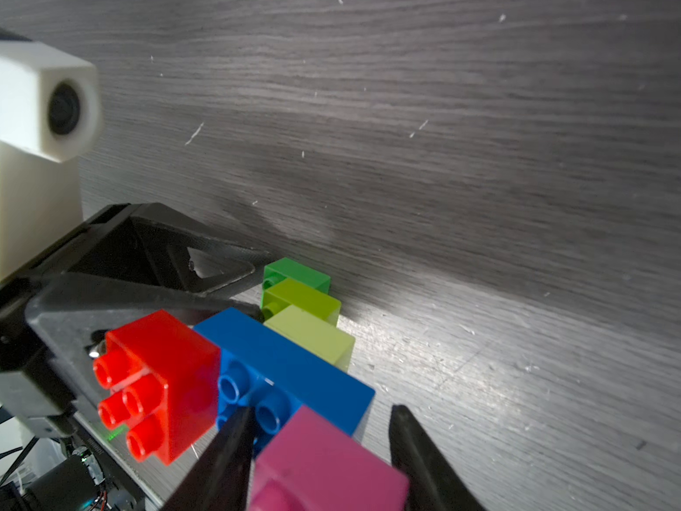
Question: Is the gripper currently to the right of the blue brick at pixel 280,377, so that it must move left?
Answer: yes

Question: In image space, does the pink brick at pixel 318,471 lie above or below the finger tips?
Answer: below

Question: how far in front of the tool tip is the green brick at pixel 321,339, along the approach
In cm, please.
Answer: around 2.4 centimeters

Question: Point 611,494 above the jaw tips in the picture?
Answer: no

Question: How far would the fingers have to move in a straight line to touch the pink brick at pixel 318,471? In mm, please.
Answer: around 28 millimeters

